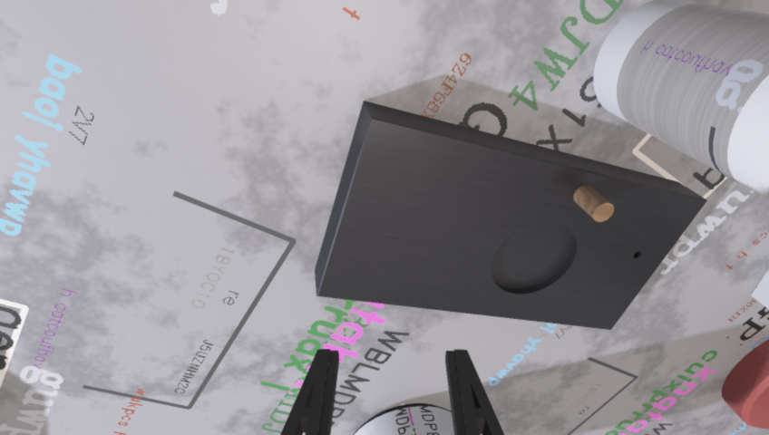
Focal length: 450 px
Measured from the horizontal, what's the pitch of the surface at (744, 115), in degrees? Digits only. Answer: 89
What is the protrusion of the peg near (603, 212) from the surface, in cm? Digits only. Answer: 1.4
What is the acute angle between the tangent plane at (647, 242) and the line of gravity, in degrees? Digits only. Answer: 90
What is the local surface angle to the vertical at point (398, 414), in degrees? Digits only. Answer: 1
